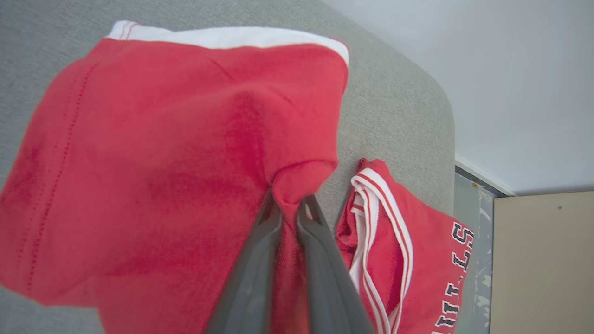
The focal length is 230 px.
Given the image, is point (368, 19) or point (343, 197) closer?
point (343, 197)

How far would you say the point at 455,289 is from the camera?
0.239m

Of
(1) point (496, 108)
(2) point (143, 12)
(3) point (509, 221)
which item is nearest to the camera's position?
(2) point (143, 12)

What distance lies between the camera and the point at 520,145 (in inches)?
25.16

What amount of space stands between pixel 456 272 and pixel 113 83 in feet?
1.117

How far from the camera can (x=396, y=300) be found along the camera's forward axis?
205mm

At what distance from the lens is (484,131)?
61.9cm

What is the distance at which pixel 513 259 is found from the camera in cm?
91.7

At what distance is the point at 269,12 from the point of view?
228mm

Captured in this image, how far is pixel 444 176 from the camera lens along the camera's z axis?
312 mm

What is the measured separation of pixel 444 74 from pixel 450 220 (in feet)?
1.268

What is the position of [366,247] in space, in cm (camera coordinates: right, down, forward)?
(5.9, 5.3, 19.4)

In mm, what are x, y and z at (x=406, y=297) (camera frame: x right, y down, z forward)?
(102, 106, 211)

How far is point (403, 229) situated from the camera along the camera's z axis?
0.710 feet

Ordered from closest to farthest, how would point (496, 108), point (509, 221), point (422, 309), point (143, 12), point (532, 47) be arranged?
point (143, 12) < point (422, 309) < point (532, 47) < point (496, 108) < point (509, 221)

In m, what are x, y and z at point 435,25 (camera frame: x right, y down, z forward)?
(0.250, -0.288, 0.401)

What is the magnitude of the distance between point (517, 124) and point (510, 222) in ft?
1.926

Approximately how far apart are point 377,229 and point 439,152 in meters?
0.185

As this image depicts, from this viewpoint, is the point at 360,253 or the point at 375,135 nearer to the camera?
the point at 360,253

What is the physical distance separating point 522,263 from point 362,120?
111.5 centimetres

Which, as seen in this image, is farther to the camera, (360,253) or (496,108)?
(496,108)

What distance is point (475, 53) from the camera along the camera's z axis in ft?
1.412

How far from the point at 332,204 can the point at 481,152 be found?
0.754 meters
